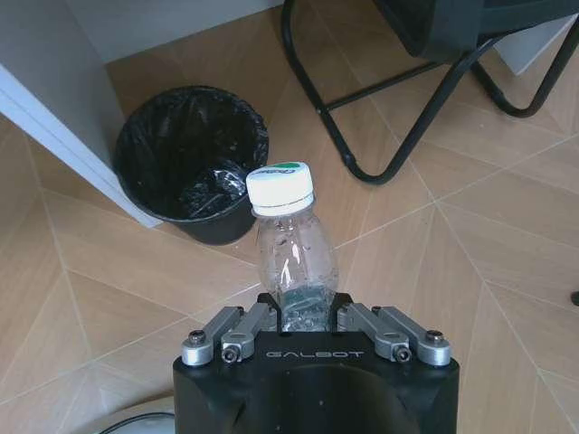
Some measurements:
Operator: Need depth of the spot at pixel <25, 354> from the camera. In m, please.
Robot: 0.695 meters.
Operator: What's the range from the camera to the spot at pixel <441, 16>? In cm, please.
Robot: 39.5 centimeters.
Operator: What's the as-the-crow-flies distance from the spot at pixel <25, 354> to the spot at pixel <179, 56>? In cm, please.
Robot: 76.1 centimeters.
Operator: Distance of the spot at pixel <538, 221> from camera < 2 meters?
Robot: Yes.
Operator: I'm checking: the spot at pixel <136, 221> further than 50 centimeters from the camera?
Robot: Yes.
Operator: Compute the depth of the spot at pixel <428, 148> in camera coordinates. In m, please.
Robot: 0.850 meters.
